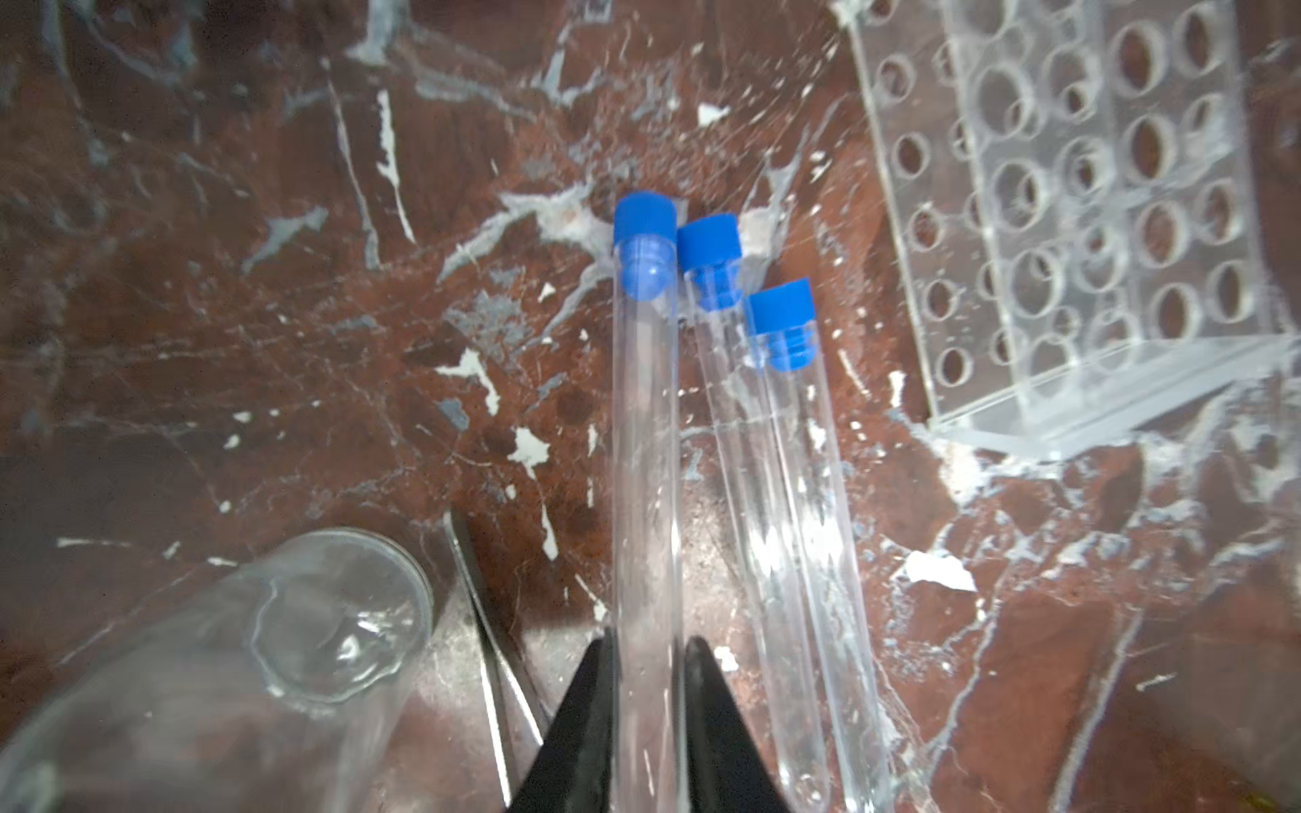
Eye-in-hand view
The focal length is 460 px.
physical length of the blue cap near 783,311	2 cm
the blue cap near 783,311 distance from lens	12 cm
